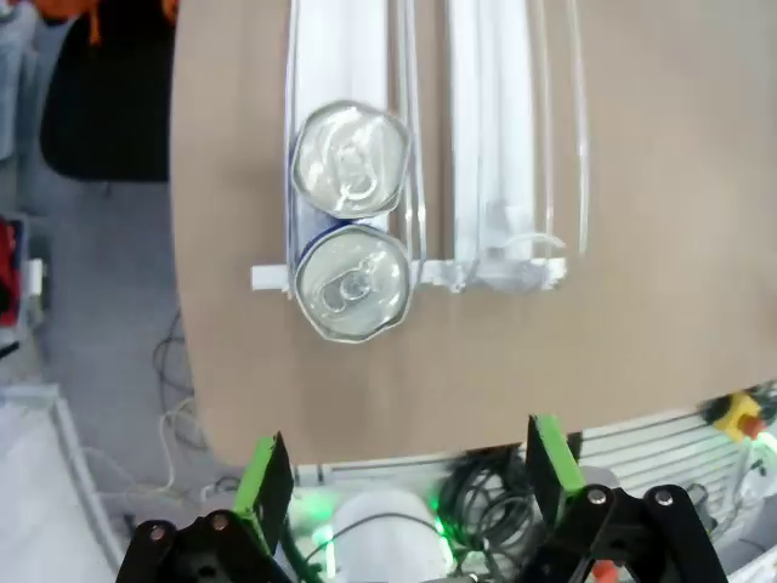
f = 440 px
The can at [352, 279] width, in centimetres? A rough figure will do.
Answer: 5 centimetres
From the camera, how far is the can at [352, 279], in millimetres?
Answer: 187 millimetres
